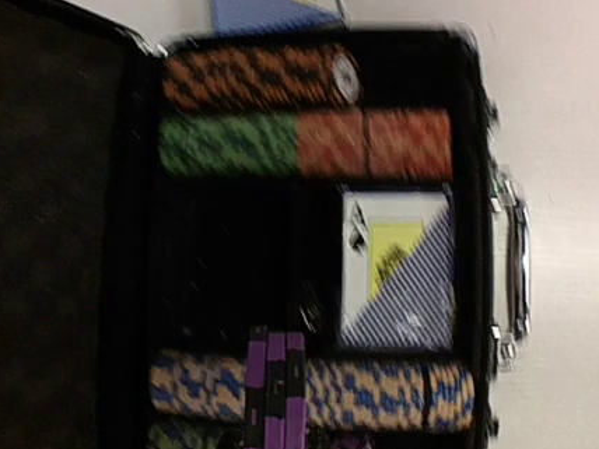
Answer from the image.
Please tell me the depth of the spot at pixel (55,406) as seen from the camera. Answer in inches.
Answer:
9.4
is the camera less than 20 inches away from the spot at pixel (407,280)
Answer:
yes
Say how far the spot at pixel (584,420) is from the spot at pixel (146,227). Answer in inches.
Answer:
12.2
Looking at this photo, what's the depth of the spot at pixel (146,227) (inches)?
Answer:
10.8
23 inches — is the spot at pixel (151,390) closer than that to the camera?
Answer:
yes
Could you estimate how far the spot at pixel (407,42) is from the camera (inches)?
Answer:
11.0
